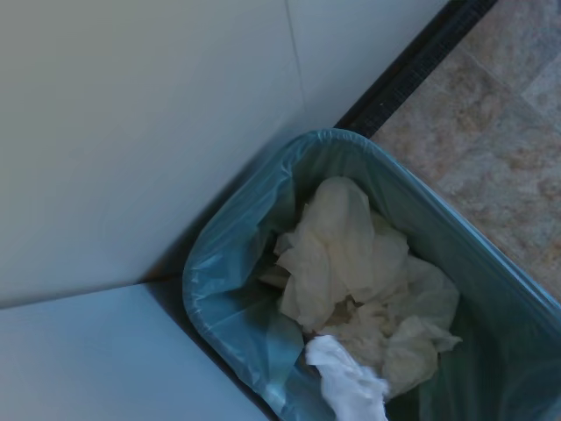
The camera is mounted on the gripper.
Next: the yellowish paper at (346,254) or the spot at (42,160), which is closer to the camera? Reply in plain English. Between the yellowish paper at (346,254) and the spot at (42,160), the lens is nearest to the spot at (42,160).
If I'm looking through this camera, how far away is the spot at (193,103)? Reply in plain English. Relative to the camera, the spot at (193,103) sits at a depth of 316 mm.
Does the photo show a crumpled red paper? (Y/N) N
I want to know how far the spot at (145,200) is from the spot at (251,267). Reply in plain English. Measured point to point, the spot at (145,200) and the spot at (251,267) are 249 mm apart.
